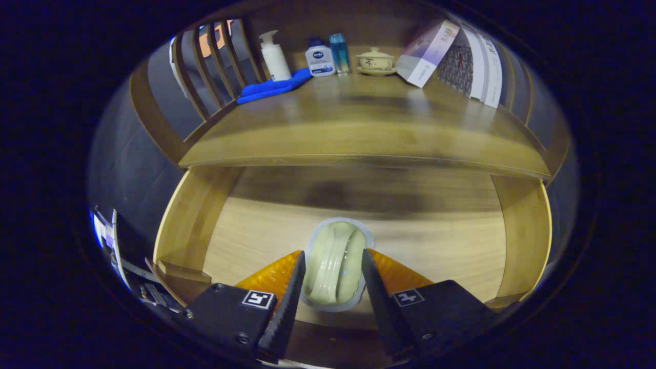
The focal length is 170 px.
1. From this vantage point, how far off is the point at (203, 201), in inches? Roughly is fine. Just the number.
8
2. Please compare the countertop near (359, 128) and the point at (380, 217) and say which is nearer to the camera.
countertop near (359, 128)
